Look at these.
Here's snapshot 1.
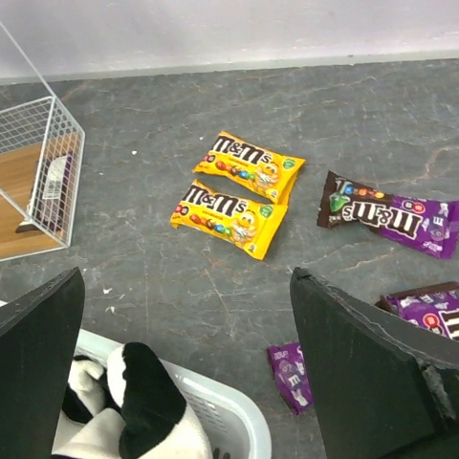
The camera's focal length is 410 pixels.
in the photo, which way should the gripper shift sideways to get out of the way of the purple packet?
left
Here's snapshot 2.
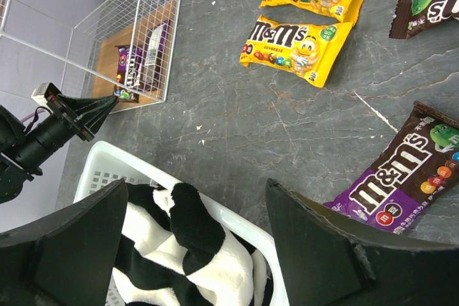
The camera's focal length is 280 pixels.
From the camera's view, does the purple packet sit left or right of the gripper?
right
